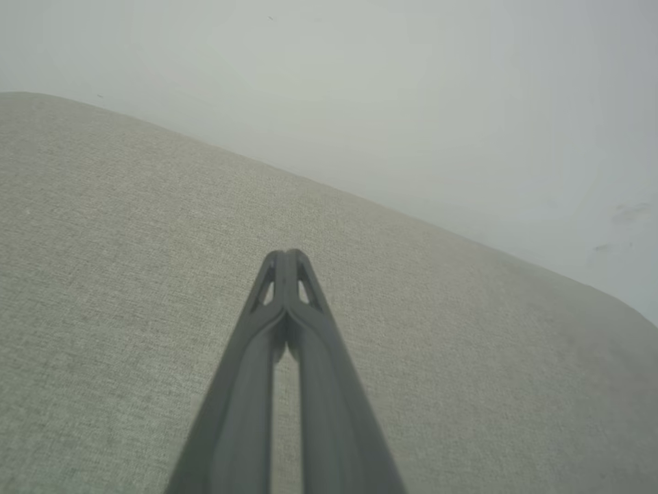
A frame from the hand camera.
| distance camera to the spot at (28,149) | 28.4 cm |
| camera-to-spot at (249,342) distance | 7.3 cm |
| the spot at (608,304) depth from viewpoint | 54.8 cm |
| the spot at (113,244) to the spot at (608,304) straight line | 67.9 cm |
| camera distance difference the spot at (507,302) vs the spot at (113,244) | 16.8 cm |
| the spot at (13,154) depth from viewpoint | 27.2 cm |
